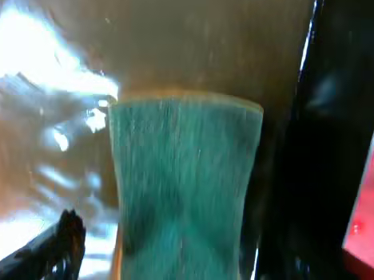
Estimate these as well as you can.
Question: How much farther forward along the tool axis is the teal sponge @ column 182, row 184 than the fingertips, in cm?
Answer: Around 1.0 cm to go.

